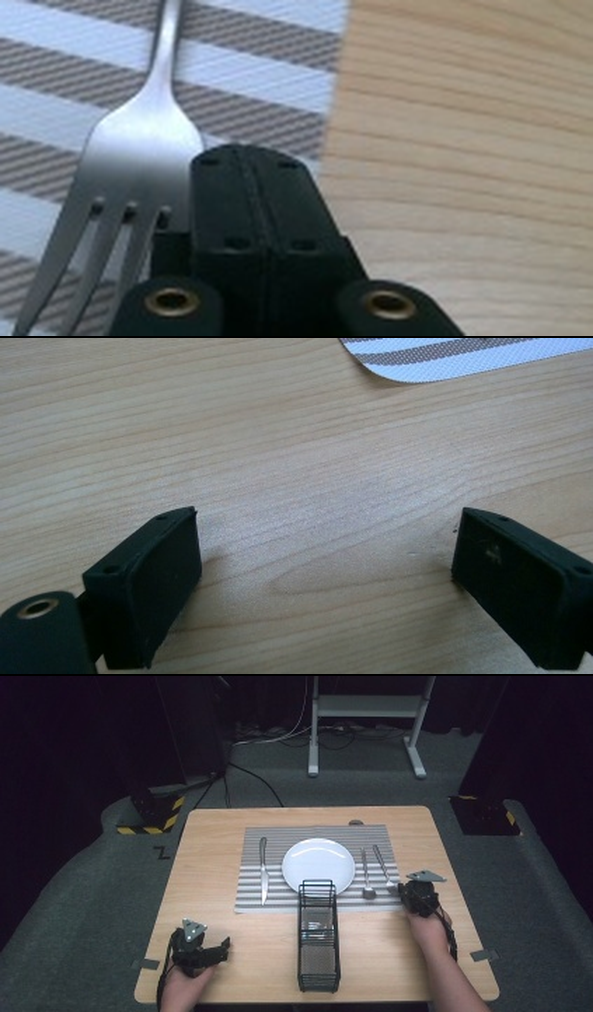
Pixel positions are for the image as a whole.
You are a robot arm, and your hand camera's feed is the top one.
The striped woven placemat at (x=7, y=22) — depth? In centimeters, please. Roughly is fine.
Estimated at 13cm.
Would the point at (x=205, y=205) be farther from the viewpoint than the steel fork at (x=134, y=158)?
no
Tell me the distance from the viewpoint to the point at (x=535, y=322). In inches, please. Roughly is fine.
It's roughly 5in from the lens.
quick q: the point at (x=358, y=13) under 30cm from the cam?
yes
